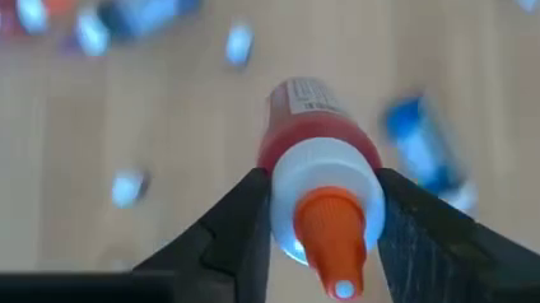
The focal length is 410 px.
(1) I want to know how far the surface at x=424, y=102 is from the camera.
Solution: 12.3 in.
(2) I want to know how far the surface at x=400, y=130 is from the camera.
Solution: 12.2 in.
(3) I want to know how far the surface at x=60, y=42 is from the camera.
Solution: 12.9 in.
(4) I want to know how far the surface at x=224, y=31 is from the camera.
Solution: 13.2 in.
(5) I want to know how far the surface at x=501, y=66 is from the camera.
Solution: 13.7 in.
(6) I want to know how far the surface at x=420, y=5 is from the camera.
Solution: 13.7 in.
